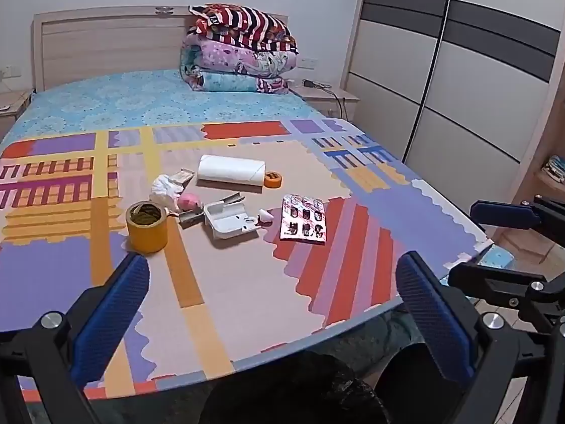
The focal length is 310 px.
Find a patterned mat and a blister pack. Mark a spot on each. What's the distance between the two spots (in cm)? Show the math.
Patterned mat: pixel (246, 278), depth ≈ 32.5 cm
Blister pack: pixel (304, 219), depth ≈ 41.7 cm
Difference in the image plane ≈ 8.9 cm
Depth difference = 41.7 − 32.5 = 9.2 cm
Distance = √(difference in the image plane² + depth difference²) = √(8.9² + 9.2²) = 12.8 cm
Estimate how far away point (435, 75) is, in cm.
181.8
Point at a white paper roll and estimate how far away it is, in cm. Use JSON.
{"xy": [231, 170], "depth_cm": 45.7}
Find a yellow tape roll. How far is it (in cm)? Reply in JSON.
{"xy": [148, 227], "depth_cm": 31.1}
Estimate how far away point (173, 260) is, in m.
0.33
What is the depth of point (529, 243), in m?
1.52
